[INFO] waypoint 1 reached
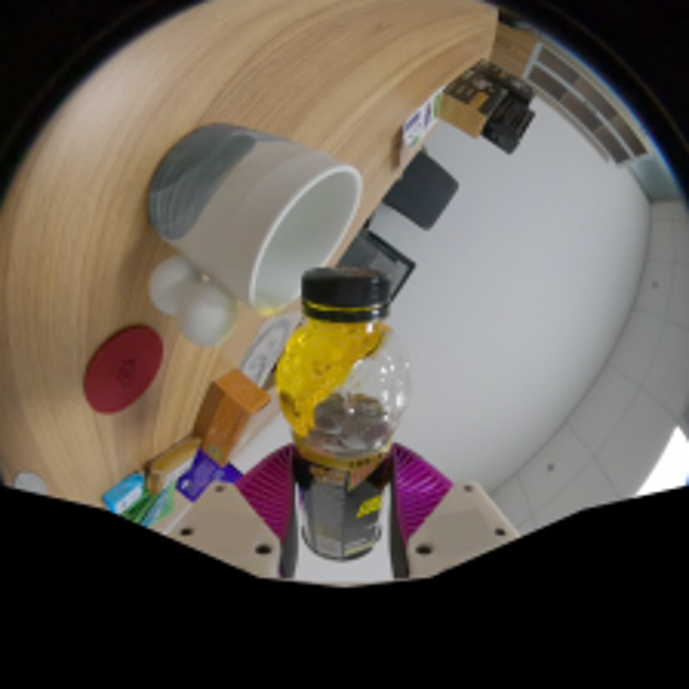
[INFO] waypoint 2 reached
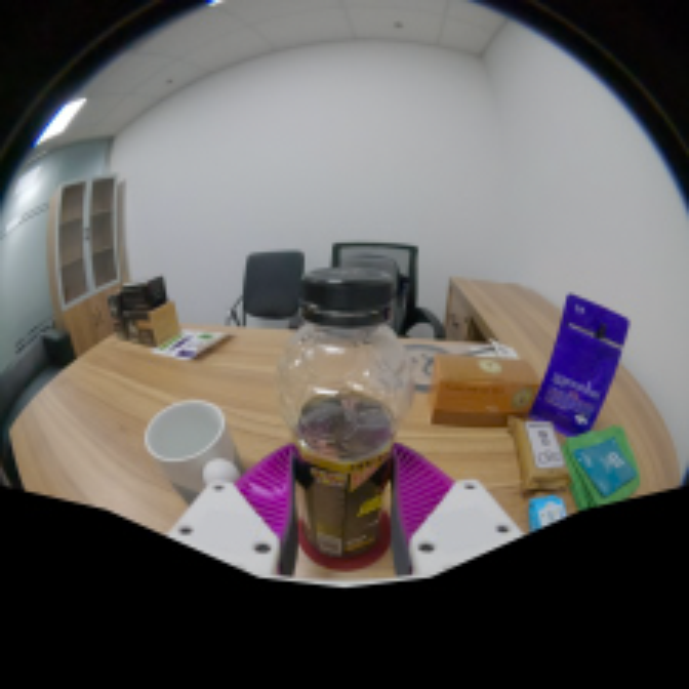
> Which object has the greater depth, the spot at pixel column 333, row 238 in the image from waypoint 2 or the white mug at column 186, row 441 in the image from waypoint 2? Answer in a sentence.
The spot at pixel column 333, row 238 in the image from waypoint 2 sits farther back.
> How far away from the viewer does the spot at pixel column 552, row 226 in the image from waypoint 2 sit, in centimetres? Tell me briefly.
Close to 86.5 centimeters.
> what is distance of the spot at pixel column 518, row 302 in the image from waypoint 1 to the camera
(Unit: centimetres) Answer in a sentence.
That's 147.5 centimeters.
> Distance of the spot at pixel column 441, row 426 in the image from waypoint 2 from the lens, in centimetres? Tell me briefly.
34.2 centimeters, roughly.
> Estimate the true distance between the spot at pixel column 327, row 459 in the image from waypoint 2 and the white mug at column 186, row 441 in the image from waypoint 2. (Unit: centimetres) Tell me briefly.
Estimated: 22.7 centimeters.
